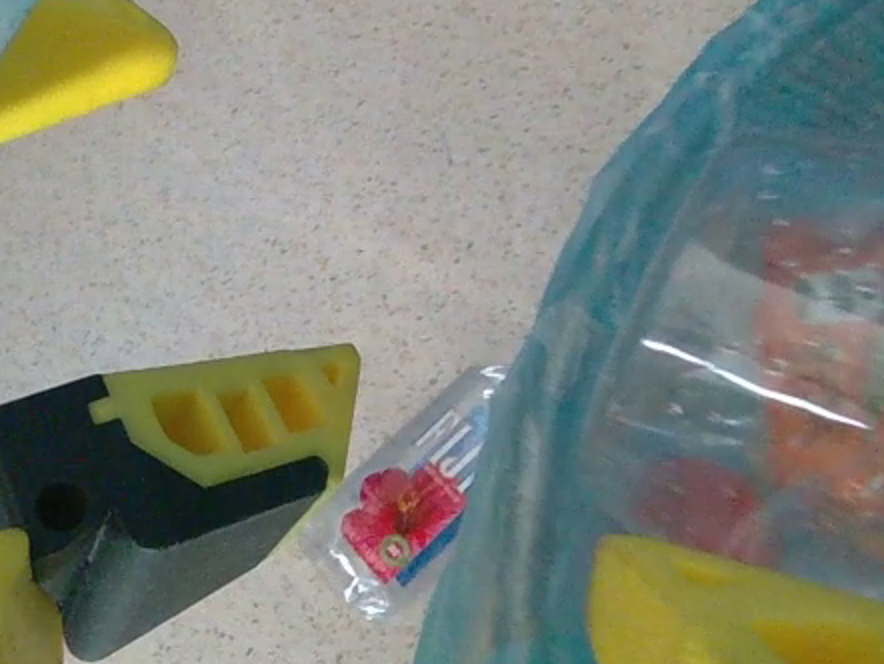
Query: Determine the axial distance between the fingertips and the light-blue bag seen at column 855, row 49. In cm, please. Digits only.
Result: 7.0
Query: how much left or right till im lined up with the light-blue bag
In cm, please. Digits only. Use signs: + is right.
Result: 8.8
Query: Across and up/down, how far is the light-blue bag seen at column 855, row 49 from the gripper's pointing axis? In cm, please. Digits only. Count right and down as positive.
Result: 8.8, -5.0
